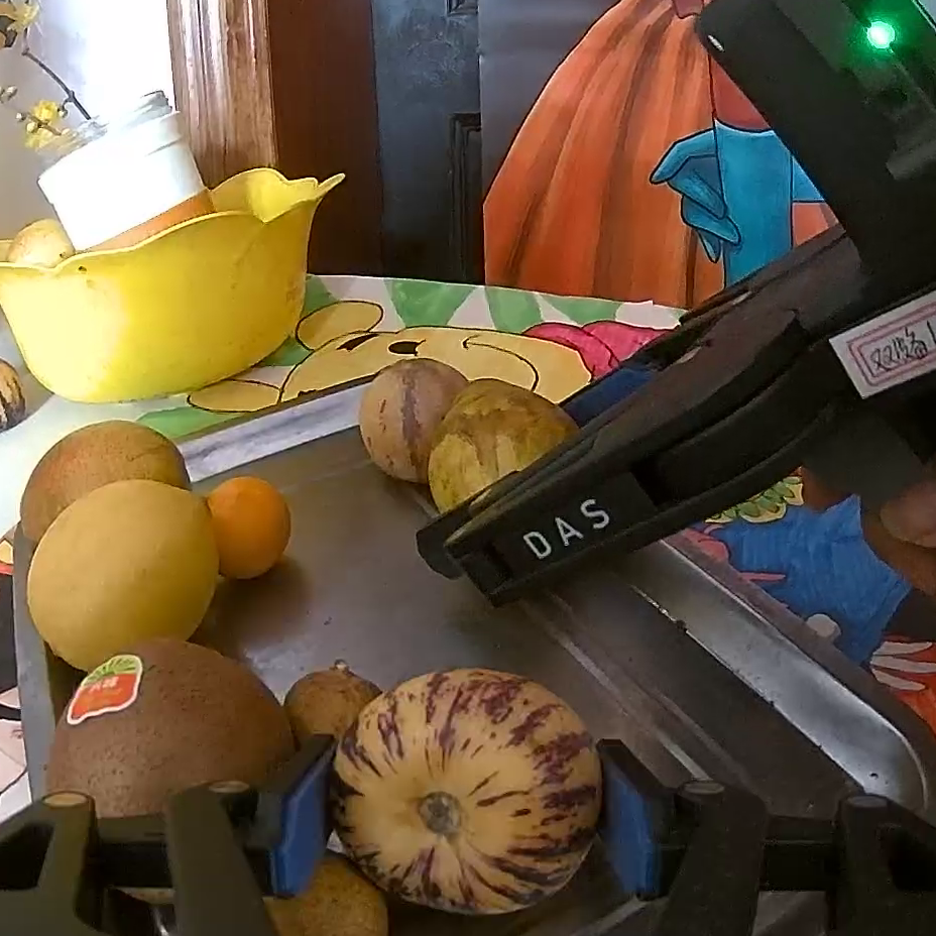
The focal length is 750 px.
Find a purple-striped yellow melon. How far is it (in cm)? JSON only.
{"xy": [467, 779], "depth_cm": 12.1}
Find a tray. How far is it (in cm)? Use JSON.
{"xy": [663, 647], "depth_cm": 21.2}
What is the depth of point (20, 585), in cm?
23.2
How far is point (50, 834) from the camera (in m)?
0.082
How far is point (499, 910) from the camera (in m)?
0.124
